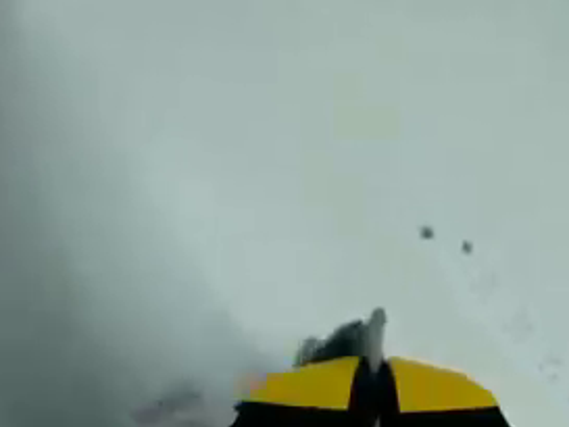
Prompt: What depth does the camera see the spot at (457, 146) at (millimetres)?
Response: 343 mm, roughly.

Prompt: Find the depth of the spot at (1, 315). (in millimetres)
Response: Depth: 226 mm.

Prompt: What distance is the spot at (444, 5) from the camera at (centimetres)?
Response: Approximately 42.9 cm.

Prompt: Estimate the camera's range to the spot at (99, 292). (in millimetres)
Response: Approximately 246 mm.

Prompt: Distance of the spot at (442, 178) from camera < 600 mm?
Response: yes

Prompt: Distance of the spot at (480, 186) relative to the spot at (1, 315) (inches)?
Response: The distance is about 14.1 in.

